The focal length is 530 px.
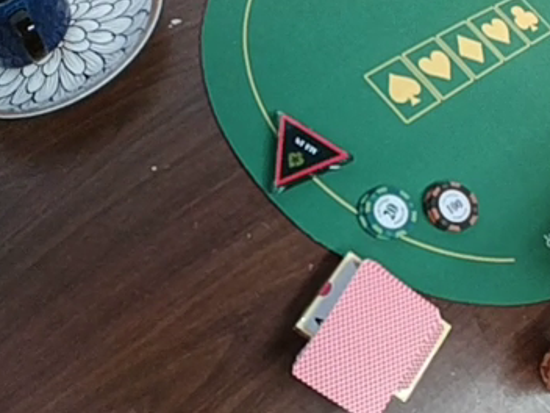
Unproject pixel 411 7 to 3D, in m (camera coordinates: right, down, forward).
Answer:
(0.124, -0.194, 0.470)

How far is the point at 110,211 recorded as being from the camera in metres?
0.382

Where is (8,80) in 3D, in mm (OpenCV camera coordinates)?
(-228, -111, 406)

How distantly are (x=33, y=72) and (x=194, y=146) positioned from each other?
6.25 inches

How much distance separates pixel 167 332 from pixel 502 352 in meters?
0.251

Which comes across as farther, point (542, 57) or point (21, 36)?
point (542, 57)

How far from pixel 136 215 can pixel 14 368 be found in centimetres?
14.4

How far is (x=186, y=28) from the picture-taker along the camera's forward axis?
1.456 ft

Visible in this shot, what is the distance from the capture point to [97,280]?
0.364m

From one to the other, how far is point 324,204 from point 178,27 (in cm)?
20.5

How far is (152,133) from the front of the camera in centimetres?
40.6

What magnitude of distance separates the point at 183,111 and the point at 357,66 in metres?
0.150

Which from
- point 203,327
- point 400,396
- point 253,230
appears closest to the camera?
point 400,396

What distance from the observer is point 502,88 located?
0.446 m

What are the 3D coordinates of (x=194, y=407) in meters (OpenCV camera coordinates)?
(-0.058, 0.135, 0.339)

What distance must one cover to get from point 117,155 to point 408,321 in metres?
0.249

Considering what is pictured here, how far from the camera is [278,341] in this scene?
1.174 ft

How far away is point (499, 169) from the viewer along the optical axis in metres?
0.416

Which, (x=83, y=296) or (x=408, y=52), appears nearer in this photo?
(x=83, y=296)

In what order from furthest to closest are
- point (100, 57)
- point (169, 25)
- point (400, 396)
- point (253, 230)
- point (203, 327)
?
point (169, 25)
point (100, 57)
point (253, 230)
point (203, 327)
point (400, 396)

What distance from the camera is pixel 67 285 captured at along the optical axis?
1.187 ft

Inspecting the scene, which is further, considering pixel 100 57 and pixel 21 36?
pixel 100 57

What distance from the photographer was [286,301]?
36.8 cm
